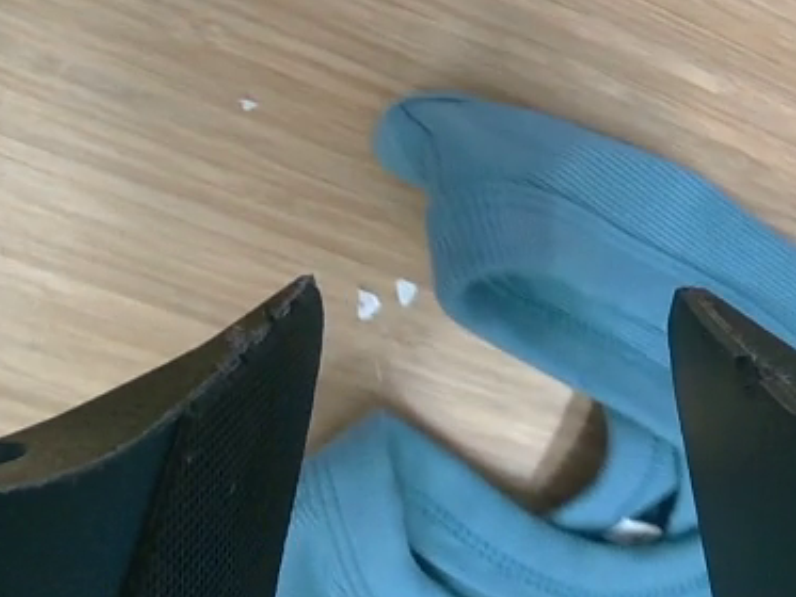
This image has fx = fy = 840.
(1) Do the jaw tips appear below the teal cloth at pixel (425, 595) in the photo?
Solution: no
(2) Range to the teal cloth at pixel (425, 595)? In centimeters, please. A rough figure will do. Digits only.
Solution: 23
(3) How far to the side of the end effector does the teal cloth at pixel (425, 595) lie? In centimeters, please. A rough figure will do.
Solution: 2 to the left
